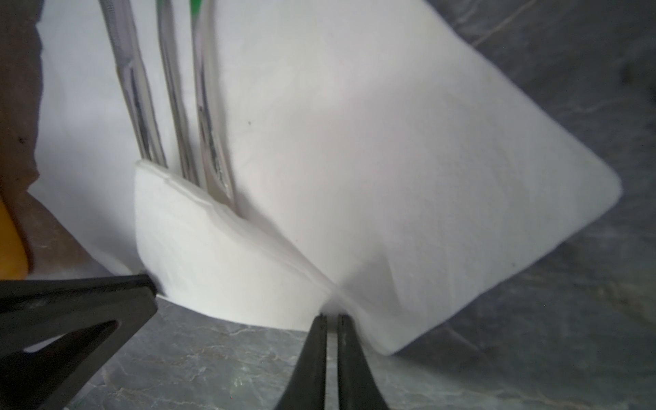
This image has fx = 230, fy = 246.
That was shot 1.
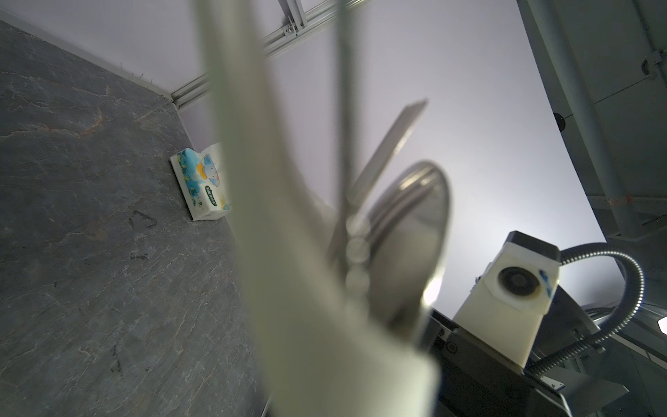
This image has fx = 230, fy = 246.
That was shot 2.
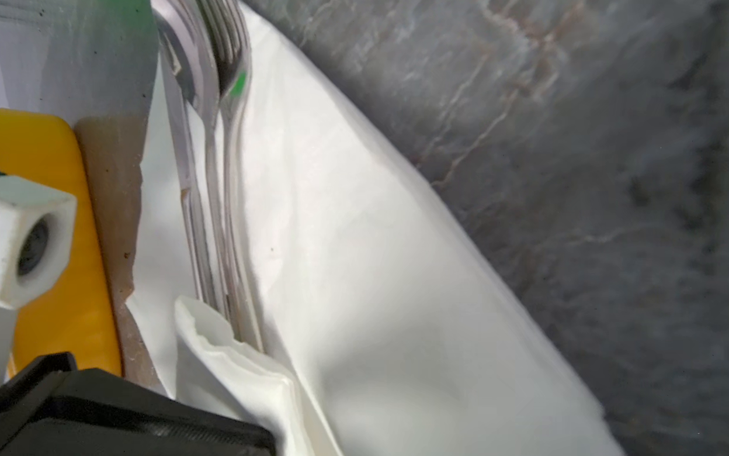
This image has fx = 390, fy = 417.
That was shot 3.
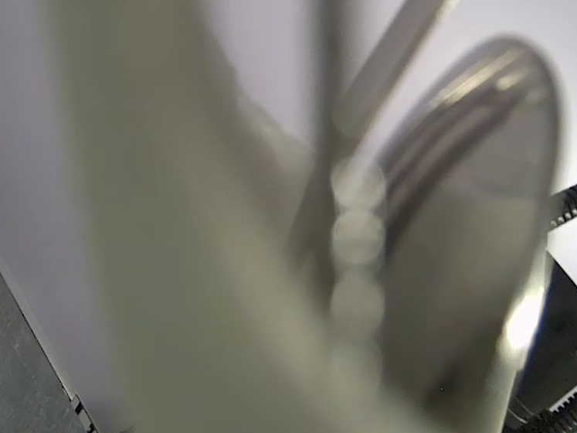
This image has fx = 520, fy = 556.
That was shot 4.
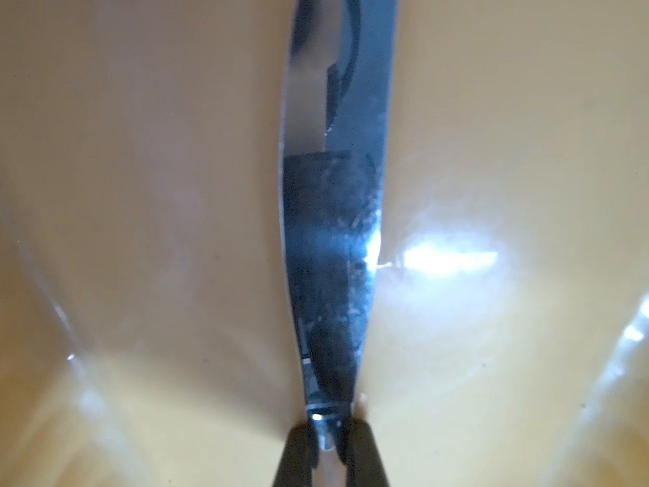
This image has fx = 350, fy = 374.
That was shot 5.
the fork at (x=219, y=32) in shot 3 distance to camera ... 13.1 cm
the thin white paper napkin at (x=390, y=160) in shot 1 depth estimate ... 7.0 cm
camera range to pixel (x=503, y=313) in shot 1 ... 7.4 cm
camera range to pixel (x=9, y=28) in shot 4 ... 62.7 cm
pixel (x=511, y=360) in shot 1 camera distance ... 7.7 cm
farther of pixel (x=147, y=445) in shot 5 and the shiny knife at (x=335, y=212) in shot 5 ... pixel (x=147, y=445) in shot 5
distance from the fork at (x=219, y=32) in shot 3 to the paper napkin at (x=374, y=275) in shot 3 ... 9.4 cm
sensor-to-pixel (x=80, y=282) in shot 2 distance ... 28.3 cm
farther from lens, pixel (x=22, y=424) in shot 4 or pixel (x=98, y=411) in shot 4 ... pixel (x=98, y=411) in shot 4
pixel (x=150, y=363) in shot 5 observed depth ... 8.1 cm
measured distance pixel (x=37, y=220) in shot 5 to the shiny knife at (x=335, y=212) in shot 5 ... 5.2 cm
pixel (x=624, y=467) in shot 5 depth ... 9.2 cm
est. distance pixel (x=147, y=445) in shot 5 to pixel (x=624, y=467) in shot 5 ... 12.9 cm
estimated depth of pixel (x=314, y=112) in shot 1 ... 7.3 cm
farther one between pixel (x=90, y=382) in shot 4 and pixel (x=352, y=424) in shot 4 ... pixel (x=90, y=382) in shot 4
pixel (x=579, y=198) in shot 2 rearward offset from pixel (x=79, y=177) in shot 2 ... 31.9 cm
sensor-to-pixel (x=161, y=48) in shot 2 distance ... 52.3 cm
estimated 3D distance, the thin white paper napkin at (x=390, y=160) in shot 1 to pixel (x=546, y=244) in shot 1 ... 4.7 cm
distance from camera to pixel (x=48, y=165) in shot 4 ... 65.5 cm
